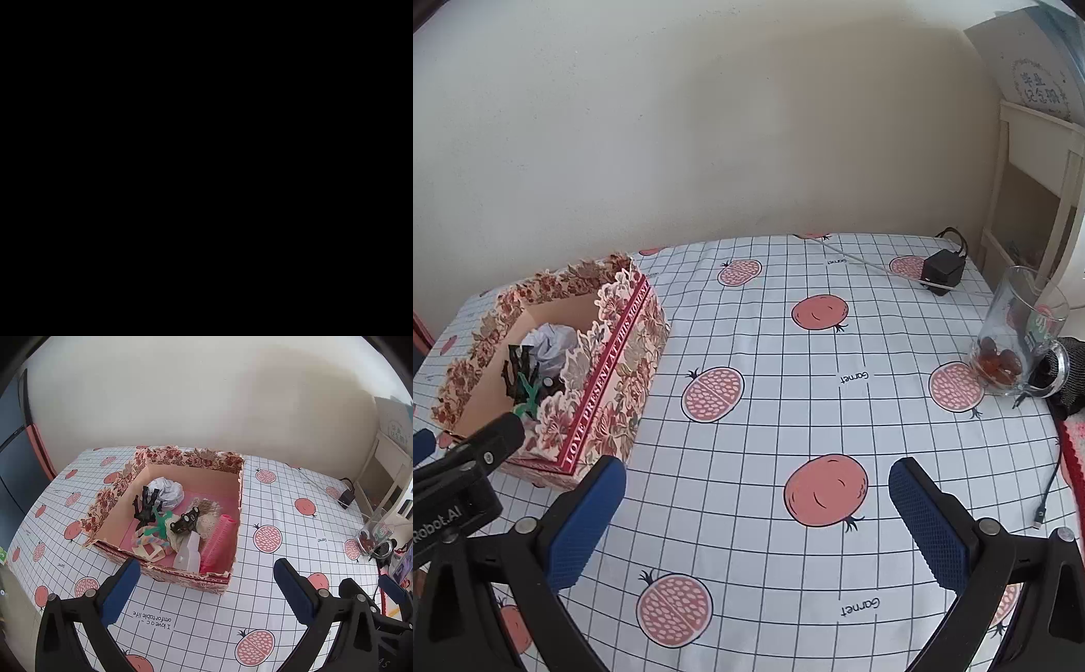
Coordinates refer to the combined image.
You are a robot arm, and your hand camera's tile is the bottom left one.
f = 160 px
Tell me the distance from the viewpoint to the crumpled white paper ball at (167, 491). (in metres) 0.331
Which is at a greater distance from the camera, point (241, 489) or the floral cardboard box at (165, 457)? floral cardboard box at (165, 457)
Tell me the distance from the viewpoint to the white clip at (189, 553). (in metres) 0.226
